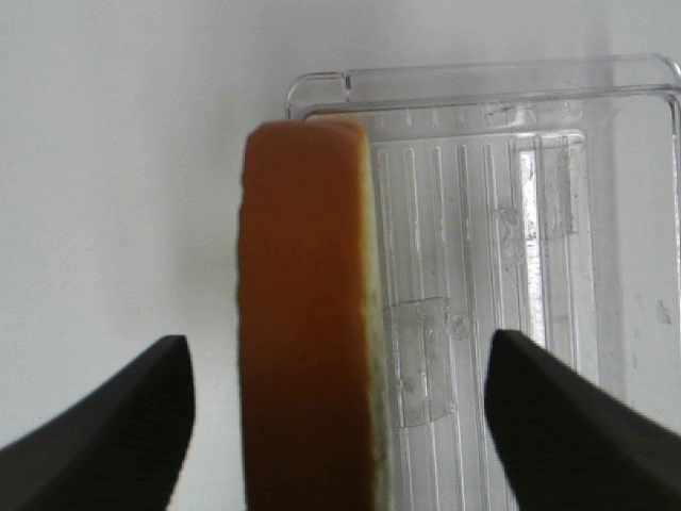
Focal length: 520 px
The picture puts pixel (571, 16) at a depth of 22.1 centimeters.
The bread slice at (303, 320) has a depth from the camera of 7.7 centimeters.
Relative to the camera, pixel (23, 468) sits at a depth of 6.9 centimeters.
The depth of pixel (200, 96) is 20.3 centimeters.
Of pixel (662, 383) and pixel (291, 132), the lower depth value goes to pixel (291, 132).
